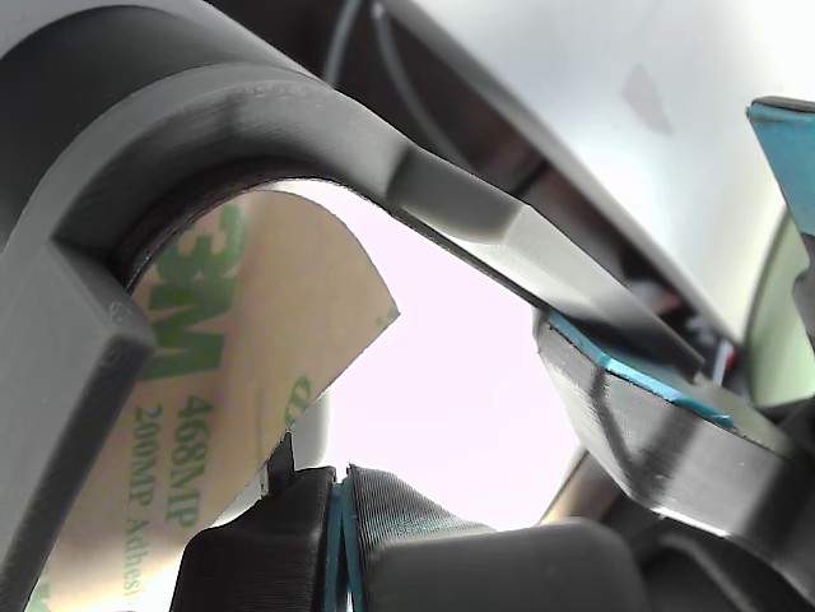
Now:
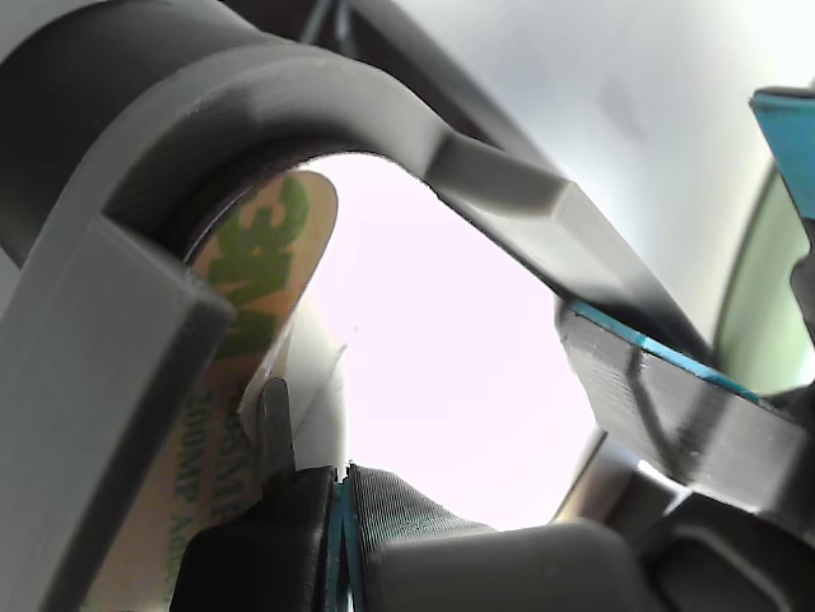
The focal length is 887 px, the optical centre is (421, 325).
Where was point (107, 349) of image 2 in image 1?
[44, 375]
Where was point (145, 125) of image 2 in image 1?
[92, 155]
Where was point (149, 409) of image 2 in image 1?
[76, 434]
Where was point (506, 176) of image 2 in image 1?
[463, 197]
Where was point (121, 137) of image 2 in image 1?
[71, 165]
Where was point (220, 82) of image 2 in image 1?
[164, 112]
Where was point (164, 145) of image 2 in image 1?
[108, 175]
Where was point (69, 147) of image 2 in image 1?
[35, 166]
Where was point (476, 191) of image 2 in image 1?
[435, 212]
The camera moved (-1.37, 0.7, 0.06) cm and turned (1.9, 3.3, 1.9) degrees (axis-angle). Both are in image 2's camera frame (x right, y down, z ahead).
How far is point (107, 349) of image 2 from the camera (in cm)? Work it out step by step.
In image 1: (44, 375)
Lens distortion: too large to triangulate
Depth ≈ 8.2 cm
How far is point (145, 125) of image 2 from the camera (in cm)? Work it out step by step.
In image 1: (92, 155)
Lens distortion: too large to triangulate
Depth ≈ 9.3 cm
